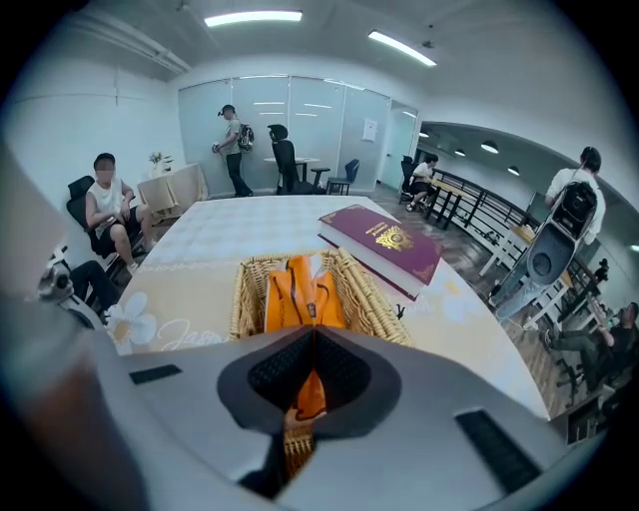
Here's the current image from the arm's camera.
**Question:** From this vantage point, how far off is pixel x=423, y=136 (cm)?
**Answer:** 322.6

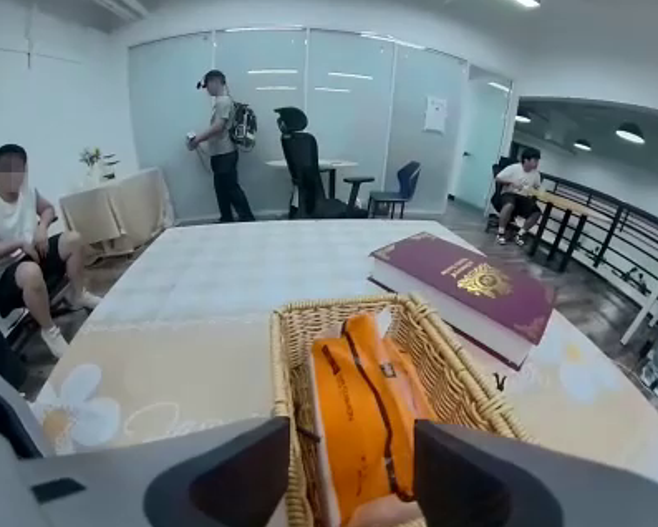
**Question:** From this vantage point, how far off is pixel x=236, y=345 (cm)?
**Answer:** 28.5

